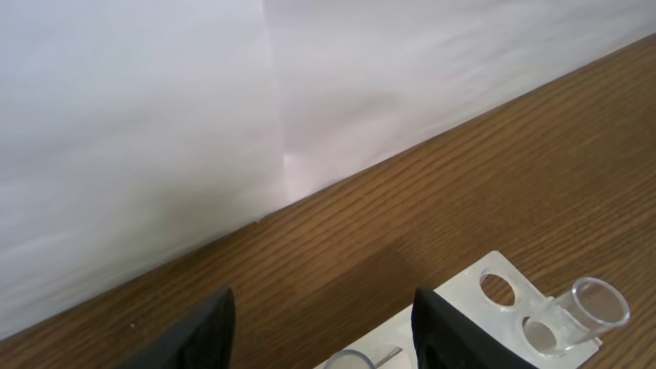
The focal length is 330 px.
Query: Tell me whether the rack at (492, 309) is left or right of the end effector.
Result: Right.
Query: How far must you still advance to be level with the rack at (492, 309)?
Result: 3.9 cm.
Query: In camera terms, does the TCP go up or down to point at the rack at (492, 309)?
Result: Down.
